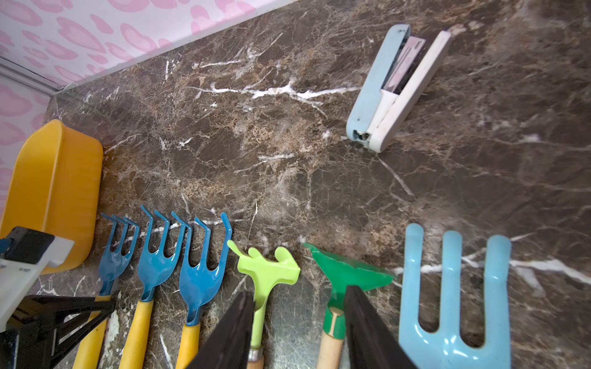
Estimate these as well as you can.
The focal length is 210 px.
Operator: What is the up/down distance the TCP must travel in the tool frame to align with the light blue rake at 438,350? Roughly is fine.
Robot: Down by 8cm.
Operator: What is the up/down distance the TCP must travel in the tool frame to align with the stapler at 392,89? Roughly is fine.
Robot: Up by 8cm.
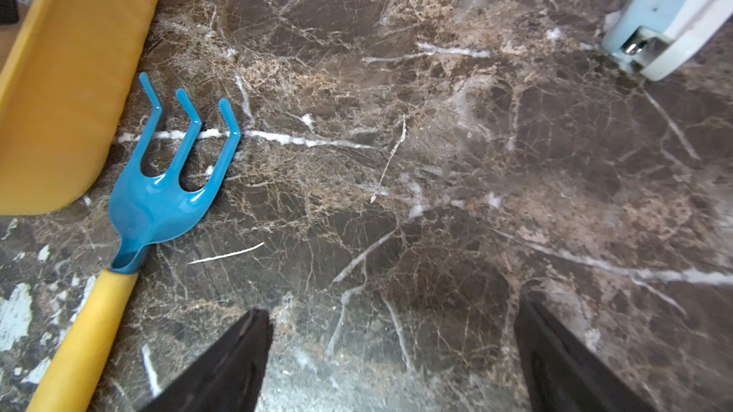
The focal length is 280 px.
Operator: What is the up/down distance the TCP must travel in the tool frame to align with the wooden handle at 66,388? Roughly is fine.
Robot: Down by 8cm.
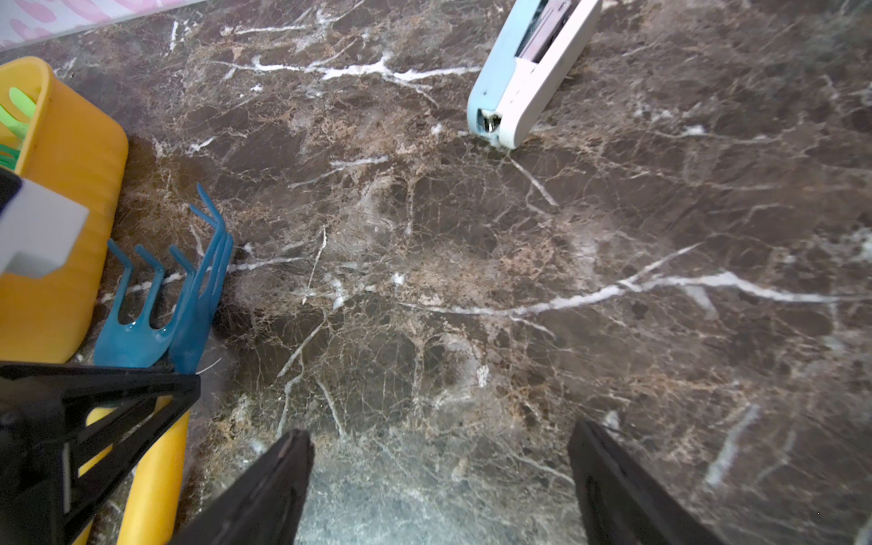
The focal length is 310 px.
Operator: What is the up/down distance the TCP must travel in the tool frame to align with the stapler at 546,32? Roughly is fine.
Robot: Up by 13cm.
